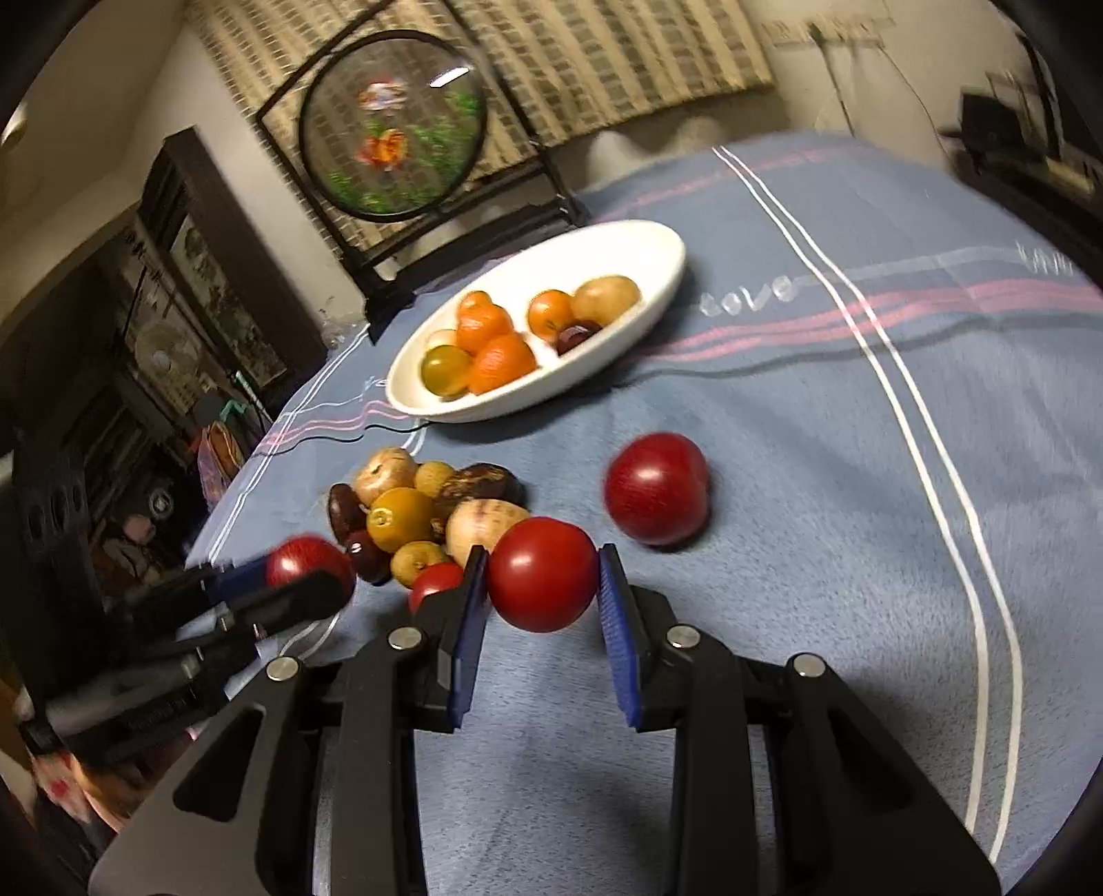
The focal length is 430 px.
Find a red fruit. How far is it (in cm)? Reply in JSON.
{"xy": [656, 483], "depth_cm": 13.8}
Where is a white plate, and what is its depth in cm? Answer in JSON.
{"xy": [641, 250], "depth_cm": 31.1}
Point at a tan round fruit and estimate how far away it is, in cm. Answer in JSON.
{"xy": [411, 558], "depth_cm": 18.5}
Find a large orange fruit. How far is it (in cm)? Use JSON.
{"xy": [507, 355], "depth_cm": 24.1}
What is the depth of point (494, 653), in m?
0.156
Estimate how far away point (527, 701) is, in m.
0.134
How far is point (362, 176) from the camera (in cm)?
47.7
